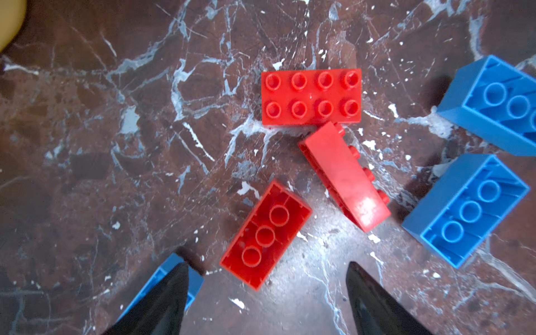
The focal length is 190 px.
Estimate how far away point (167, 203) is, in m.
0.148
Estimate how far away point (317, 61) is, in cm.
13.7
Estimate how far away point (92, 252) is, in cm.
15.3
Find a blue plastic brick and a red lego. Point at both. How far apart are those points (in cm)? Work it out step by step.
Blue plastic brick: at (477, 192), depth ≈ 11.8 cm
Red lego: at (278, 217), depth ≈ 12.8 cm
Offset in the image plane ≈ 12.6 cm
Depth offset = 12.8 − 11.8 = 1.0 cm
Total distance = √(offset in the image plane² + depth offset²) = √(12.6² + 1.0²) = 12.6 cm
